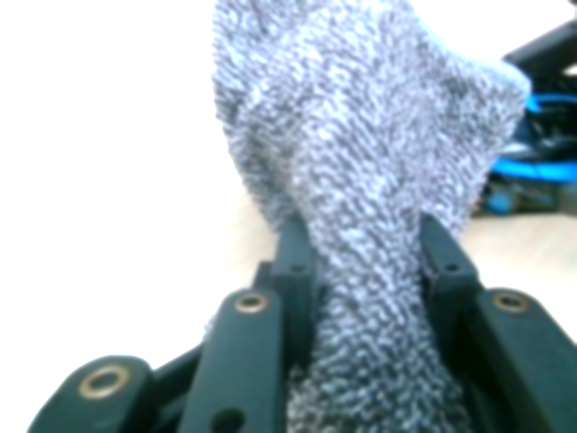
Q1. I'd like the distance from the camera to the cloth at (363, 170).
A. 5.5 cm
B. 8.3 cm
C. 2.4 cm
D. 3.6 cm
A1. B.

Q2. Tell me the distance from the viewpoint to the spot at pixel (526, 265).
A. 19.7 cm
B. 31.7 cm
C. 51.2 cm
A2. A.

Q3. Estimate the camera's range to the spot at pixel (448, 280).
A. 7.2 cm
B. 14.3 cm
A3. A.

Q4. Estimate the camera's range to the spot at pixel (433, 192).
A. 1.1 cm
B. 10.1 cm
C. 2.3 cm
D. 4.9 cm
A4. B.

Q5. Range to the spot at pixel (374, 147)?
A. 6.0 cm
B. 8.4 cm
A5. B.

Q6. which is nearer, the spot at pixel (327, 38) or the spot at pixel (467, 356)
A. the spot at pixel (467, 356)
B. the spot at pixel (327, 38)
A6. A.

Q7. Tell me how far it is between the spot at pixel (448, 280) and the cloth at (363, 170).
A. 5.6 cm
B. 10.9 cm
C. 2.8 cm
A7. C.

